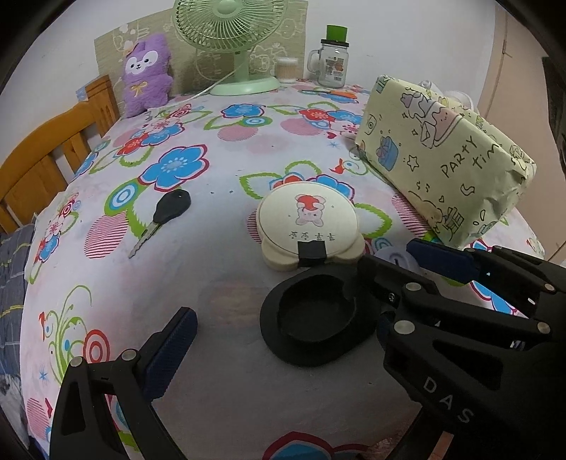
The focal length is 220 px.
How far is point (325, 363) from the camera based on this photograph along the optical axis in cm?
9.9

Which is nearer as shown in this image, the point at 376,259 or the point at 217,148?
the point at 376,259

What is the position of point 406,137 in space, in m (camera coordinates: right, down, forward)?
(0.104, -0.094, 0.147)

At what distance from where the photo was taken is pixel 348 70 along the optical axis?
514mm

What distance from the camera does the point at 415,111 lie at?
125 millimetres

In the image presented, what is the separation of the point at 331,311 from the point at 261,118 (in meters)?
0.29

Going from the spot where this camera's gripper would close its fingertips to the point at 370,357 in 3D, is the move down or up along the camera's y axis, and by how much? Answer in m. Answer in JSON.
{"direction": "down", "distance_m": 0.026}

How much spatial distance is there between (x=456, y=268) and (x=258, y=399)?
0.13m

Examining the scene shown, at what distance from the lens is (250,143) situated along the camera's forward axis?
22.9cm

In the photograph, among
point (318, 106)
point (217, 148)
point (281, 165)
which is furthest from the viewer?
point (318, 106)

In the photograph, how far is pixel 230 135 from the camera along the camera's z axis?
0.799 ft

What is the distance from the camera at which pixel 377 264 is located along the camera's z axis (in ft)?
0.34

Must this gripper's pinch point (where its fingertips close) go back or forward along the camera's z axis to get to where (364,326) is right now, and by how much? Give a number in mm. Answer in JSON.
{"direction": "back", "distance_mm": 29}

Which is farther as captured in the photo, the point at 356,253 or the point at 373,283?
the point at 356,253

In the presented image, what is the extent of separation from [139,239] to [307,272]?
0.13m

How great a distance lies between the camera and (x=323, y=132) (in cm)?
25.4

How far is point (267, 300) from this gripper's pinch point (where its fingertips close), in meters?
0.02

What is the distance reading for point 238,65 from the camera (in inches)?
14.23

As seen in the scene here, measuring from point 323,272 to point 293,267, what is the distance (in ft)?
0.07

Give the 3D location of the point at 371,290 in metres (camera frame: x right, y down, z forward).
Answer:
(0.043, 0.021, 0.100)

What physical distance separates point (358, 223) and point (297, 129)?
0.18 m

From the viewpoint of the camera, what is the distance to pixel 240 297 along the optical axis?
12.4 cm

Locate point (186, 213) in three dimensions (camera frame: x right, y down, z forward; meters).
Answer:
(-0.080, -0.028, 0.162)

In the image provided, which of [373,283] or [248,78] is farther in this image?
[248,78]

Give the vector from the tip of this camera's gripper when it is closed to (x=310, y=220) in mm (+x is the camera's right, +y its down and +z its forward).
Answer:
(17, -53, 17)

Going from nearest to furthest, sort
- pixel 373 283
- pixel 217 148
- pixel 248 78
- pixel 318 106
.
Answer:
1. pixel 373 283
2. pixel 217 148
3. pixel 318 106
4. pixel 248 78

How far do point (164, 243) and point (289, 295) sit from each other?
4.00 inches
